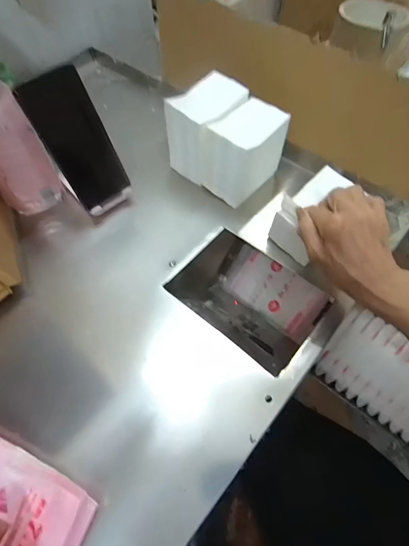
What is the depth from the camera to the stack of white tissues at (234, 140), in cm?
45.5
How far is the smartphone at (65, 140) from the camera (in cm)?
39.7
